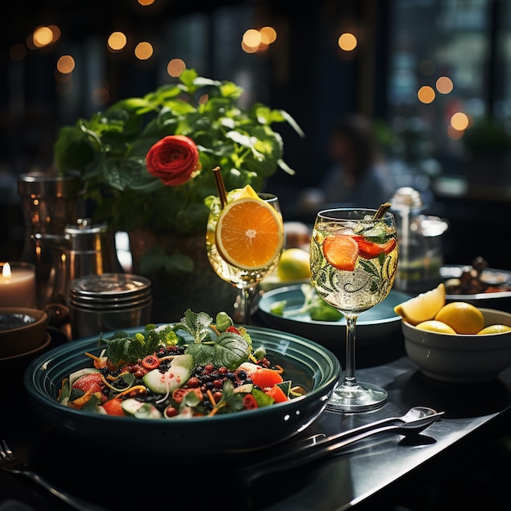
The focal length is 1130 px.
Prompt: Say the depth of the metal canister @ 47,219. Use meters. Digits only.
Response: 1.35

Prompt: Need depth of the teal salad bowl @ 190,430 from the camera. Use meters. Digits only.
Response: 0.93

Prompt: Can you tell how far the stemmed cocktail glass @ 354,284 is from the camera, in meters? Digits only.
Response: 1.09

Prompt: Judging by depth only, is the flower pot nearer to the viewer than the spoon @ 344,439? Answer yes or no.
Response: No

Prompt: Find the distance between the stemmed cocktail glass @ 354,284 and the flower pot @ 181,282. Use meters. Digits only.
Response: 0.28

